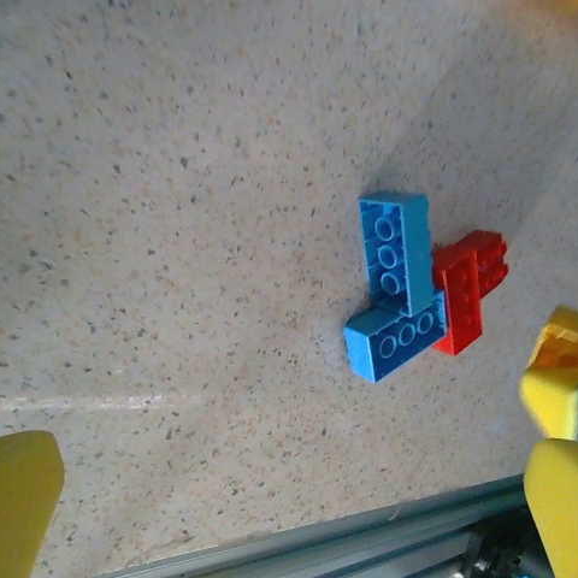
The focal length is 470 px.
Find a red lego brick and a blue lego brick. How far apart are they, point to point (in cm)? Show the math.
Red lego brick: pixel (455, 261), depth ≈ 28.3 cm
Blue lego brick: pixel (383, 337), depth ≈ 26.0 cm
Gap across the image ≈ 6.5 cm
Depth gap = 28.3 − 26.0 = 2.3 cm
Distance = √(gap across the image² + depth gap²) = √(6.5² + 2.3²) = 6.9 cm
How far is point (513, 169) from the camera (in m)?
0.33
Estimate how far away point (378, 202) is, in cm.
24.3
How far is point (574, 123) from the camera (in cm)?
36.9
